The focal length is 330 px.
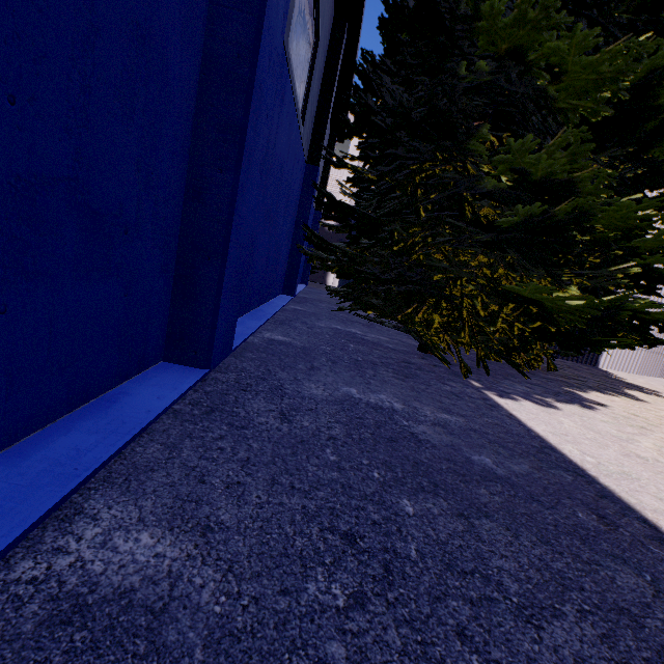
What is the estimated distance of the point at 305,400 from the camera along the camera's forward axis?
3521 millimetres

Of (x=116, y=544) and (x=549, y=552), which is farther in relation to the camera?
(x=549, y=552)

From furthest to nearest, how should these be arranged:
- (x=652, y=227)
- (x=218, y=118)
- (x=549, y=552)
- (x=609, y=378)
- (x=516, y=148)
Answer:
(x=609, y=378) → (x=652, y=227) → (x=516, y=148) → (x=218, y=118) → (x=549, y=552)

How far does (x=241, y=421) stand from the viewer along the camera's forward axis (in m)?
2.80

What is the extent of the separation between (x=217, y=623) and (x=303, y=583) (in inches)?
15.3

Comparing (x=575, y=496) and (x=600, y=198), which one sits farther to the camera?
(x=600, y=198)

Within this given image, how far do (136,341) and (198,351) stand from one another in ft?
2.31

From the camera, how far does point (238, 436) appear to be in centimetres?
257

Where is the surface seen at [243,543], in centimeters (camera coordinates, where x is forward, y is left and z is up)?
(164, 44, -104)

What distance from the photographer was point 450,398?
15.4ft

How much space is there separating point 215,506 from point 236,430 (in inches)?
33.6

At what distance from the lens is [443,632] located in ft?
4.66

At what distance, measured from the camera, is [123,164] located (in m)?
2.32

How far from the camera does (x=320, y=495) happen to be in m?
2.11

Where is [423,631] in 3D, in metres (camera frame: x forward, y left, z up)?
(1.41, -0.39, -1.27)

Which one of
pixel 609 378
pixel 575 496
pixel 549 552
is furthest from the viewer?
pixel 609 378

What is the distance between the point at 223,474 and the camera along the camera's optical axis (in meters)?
2.10

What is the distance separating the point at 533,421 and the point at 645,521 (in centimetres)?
189

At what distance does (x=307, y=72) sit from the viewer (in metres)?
9.55

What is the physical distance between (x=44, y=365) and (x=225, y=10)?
338cm

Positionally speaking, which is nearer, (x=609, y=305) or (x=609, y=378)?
(x=609, y=305)

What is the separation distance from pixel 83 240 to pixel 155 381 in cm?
145

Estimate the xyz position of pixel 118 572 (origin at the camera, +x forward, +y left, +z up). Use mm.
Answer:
(1375, 883, -995)
